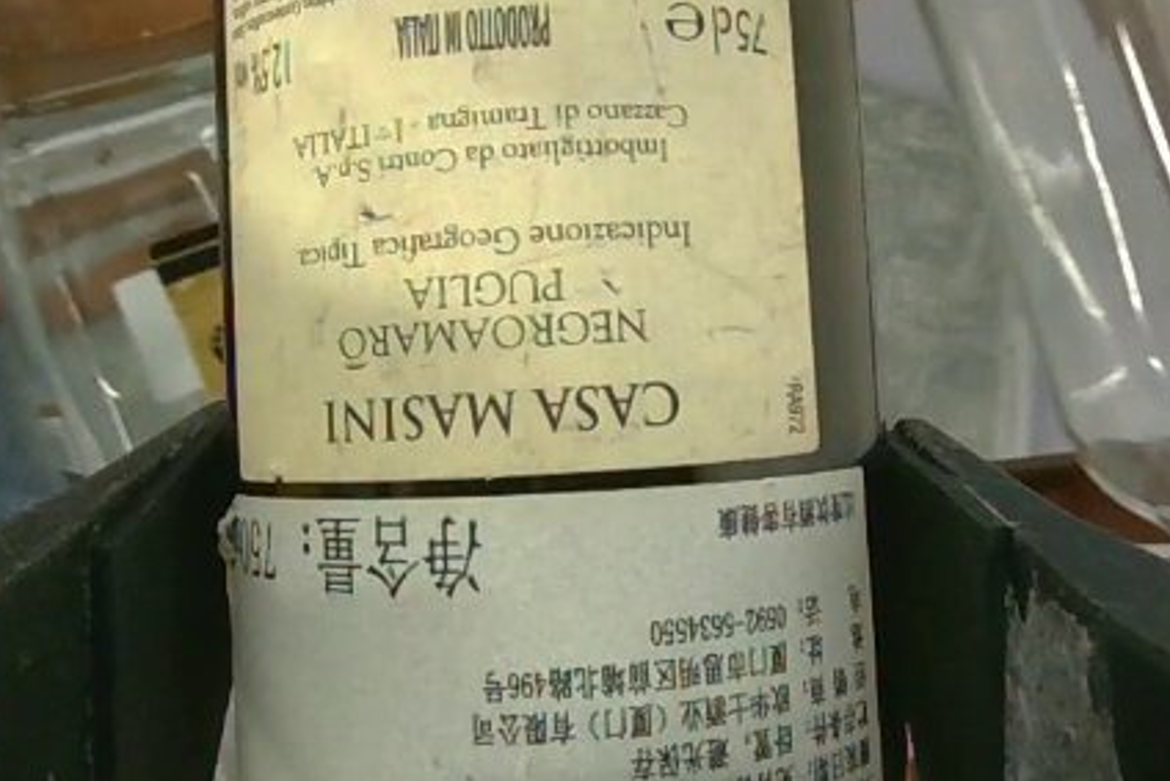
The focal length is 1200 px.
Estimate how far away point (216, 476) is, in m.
0.12
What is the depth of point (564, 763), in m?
0.10
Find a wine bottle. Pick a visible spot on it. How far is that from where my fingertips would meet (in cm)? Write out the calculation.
Where the fingertips would meet: at (576, 445), depth ≈ 14.9 cm
Wine bottle: at (564, 763), depth ≈ 9.9 cm
Forward = object depth - fingertip depth = 9.9 - 14.9 = -5.0 cm
Right of the fingertips ≈ 0.1 cm
Down from the fingertips ≈ 2.0 cm
Straight-line distance = sqrt(forward^2 + right^2 + down^2) = sqrt((-5.0)^2 + 0.1^2 + 2.0^2) = 5.4 cm
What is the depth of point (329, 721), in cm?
10.4
